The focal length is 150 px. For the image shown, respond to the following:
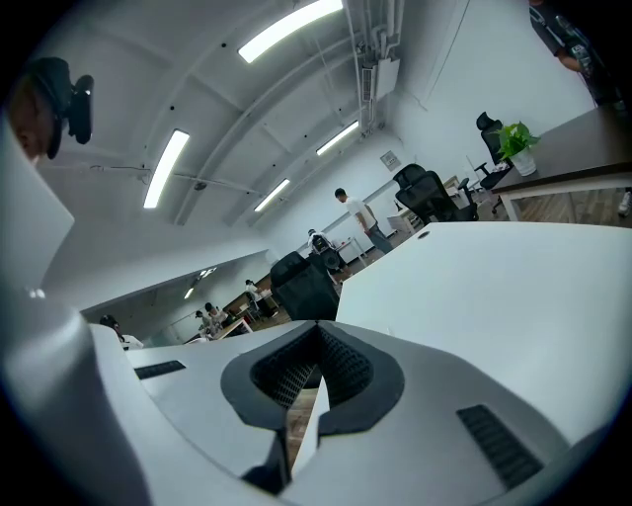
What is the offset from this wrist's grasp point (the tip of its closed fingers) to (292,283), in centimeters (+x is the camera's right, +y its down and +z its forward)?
(-18.0, 23.1, 103.3)

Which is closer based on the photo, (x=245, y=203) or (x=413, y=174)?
(x=413, y=174)

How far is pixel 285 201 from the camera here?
496.8 cm

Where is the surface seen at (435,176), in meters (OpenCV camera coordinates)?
(0.955, -0.564, 0.946)

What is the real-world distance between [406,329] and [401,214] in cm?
187.1

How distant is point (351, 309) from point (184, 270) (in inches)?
139.64

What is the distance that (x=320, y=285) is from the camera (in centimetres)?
109.7

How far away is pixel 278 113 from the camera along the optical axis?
88.06 inches

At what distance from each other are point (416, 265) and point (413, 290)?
0.460 ft

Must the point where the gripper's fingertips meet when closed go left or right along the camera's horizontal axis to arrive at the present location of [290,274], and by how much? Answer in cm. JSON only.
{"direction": "left", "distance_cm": 19.4}

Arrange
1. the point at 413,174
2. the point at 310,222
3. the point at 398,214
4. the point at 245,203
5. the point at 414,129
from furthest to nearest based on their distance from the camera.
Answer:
the point at 310,222, the point at 245,203, the point at 414,129, the point at 398,214, the point at 413,174

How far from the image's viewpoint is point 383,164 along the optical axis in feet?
12.99

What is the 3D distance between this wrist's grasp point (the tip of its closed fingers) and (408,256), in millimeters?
602

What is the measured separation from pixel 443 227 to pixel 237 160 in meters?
3.59

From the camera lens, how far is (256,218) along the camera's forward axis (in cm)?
501.8

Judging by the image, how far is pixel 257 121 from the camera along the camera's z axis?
1.98m

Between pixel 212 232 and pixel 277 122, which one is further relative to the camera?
pixel 212 232

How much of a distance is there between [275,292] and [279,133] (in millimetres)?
3255

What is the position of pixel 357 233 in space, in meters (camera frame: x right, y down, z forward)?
(1.278, -0.406, 4.531)

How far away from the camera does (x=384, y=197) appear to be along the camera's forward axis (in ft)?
13.57

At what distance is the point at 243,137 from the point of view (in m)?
2.11

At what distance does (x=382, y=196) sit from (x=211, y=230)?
16.454 feet

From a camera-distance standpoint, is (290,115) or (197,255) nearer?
(290,115)

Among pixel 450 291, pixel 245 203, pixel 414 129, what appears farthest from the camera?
pixel 245 203

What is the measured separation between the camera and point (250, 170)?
3222mm

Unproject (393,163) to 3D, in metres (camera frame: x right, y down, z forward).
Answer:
(2.306, -2.502, 3.871)

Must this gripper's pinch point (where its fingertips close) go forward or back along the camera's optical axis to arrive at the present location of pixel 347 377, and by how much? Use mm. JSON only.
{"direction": "back", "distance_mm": 34}
